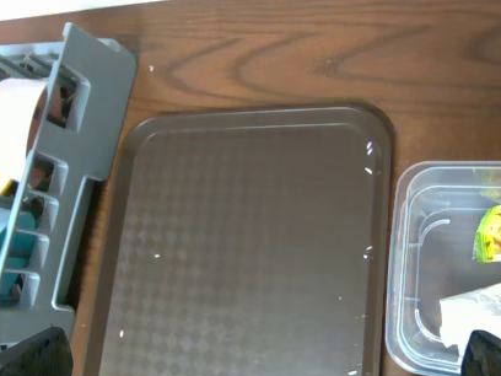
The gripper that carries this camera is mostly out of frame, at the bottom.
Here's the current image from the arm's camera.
<question>Forward gap along the tool axis between gripper tips and the dish rack @ (84, 64), in centimetres? Leave out the unit.</question>
<answer>37.6</answer>
<question>In its own camera frame, must the tool tip rise or drop to point straight at the dish rack @ (84, 64)?</question>
<answer>up</answer>
<question>Which way should the end effector shift to line up with the dish rack @ (84, 64), left or right?</question>
<answer>left</answer>
